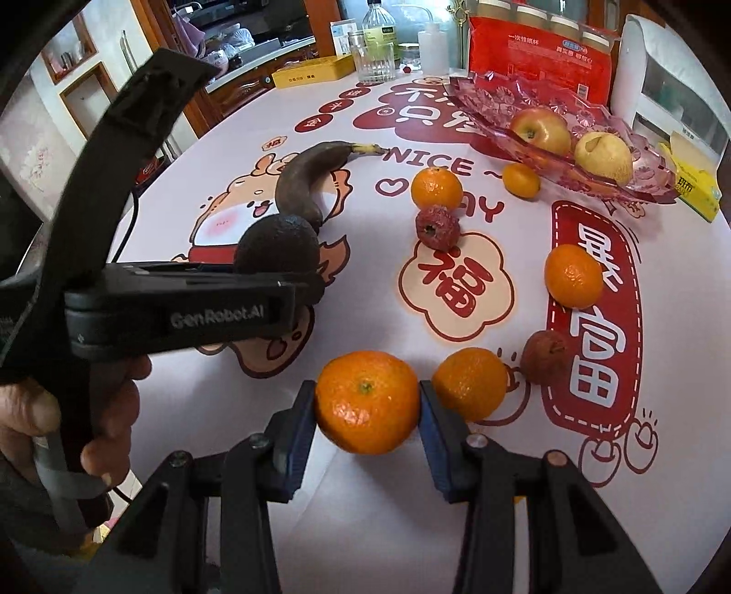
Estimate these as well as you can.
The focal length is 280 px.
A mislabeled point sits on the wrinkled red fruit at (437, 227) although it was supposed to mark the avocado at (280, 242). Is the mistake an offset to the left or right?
right

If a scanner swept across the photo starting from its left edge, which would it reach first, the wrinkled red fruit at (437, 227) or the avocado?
the avocado

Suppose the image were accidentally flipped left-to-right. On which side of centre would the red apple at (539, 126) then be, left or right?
left

